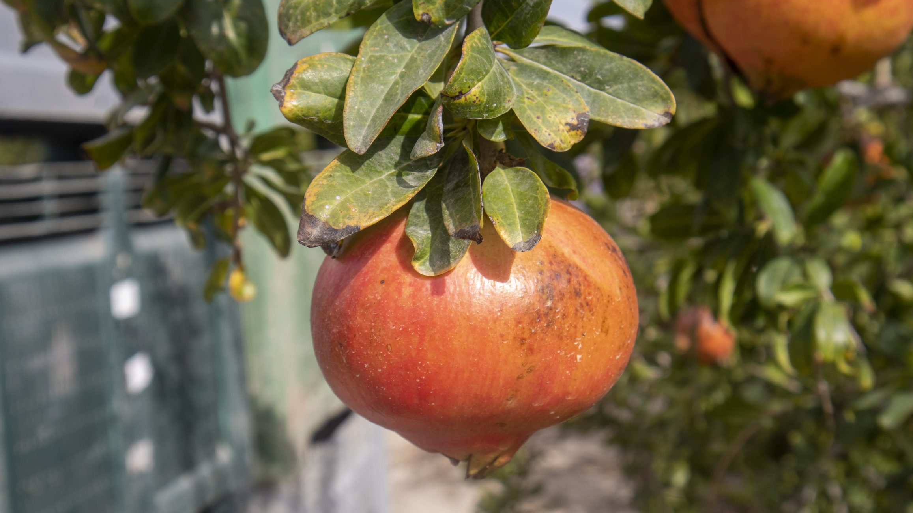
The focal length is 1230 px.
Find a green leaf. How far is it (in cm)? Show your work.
Position in the image: (607, 85)
Endpoints: (508, 53), (672, 115)
Span in the image = √((672 − 508)² + (115 − 53)²) = 175 px
Actual span ≈ 4.8 cm
Depth = focal length × actual span / span in the image = 1230 × 4.8 / 175 = 33.7 cm
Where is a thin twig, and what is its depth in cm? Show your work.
Position in the image: (235, 167)
Endpoints: (215, 68), (242, 263)
Span in the image = √((242 − 215)² + (263 − 68)²) = 197 px
Actual span ≈ 7.3 cm
Depth = focal length × actual span / span in the image = 1230 × 7.3 / 197 = 45.6 cm
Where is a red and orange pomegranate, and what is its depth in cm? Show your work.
Position in the image: (476, 334)
Endpoints: (315, 349), (637, 319)
Span in the image = √((637 − 315)² + (349 − 319)²) = 323 px
Actual span ≈ 8.5 cm
Depth = focal length × actual span / span in the image = 1230 × 8.5 / 323 = 32.4 cm
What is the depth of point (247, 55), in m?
0.405
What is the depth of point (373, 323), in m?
0.320
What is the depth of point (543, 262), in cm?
32.6
